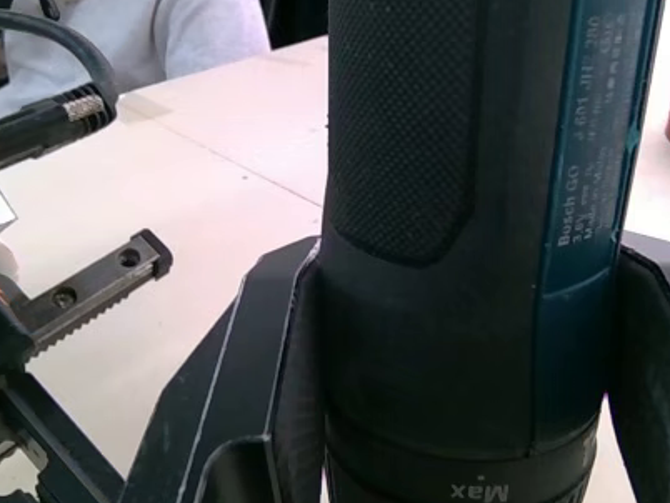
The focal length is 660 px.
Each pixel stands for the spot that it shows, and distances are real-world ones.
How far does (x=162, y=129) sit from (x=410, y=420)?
0.531m

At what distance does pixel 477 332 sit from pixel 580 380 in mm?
16

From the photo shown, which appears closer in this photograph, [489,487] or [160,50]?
[489,487]

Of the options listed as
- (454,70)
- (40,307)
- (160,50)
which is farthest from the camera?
(160,50)

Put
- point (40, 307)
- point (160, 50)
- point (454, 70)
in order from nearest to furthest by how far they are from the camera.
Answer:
point (454, 70) < point (40, 307) < point (160, 50)

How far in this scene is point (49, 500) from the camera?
13.6cm

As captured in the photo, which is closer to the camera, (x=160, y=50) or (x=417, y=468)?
(x=417, y=468)

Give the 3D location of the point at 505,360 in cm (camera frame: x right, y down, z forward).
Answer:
(1.9, 1.2, 7.1)

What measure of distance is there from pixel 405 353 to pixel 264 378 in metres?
0.017

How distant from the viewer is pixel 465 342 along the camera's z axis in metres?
0.071

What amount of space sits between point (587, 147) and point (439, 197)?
0.016 m

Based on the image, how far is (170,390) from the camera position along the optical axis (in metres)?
0.066

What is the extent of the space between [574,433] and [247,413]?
0.139 ft

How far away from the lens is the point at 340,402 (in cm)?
8.4

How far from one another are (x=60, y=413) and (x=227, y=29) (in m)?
0.785

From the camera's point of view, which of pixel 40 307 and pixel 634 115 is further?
pixel 40 307

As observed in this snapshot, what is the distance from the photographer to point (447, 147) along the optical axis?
64 millimetres

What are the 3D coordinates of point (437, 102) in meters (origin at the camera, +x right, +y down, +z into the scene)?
(0.010, -0.015, 0.063)

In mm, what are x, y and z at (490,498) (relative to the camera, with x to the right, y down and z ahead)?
(19, 30, 80)

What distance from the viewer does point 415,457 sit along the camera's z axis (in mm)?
79

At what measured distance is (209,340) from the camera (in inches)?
2.79

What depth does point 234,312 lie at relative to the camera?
0.074 metres

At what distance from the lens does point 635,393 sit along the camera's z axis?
2.94 inches
